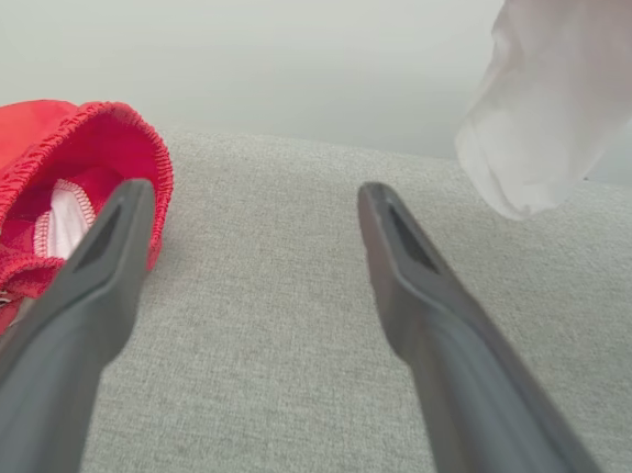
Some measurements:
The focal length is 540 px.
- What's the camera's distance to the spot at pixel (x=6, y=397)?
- About 64 mm
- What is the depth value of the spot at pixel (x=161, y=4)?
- About 710 mm
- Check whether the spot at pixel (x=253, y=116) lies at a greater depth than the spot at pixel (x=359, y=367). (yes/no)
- Yes
